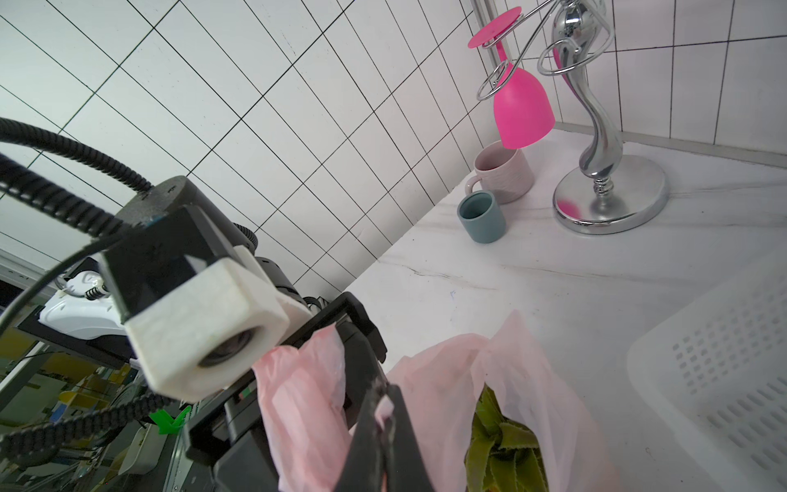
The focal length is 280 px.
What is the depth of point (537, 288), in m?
0.442
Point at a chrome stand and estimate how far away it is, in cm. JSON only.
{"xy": [599, 206], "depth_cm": 43.8}
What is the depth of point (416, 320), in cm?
54.7
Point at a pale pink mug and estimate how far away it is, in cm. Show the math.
Position in the image: (504, 173)
Edges: (474, 164), (531, 186)
Size in pixels = sqrt((531 - 474)^2 + (186 - 164)^2) = 61 px
True size ≈ 12.2 cm
Depth = focal length * true size / size in pixels = 280 * 12.2 / 61 = 56.0 cm
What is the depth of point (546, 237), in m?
0.486
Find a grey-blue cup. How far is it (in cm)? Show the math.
Position in the image: (485, 217)
Edges: (470, 194), (493, 241)
Size in pixels = sqrt((493 - 470)^2 + (241 - 194)^2) = 52 px
True size ≈ 9.8 cm
Depth = focal length * true size / size in pixels = 280 * 9.8 / 52 = 52.8 cm
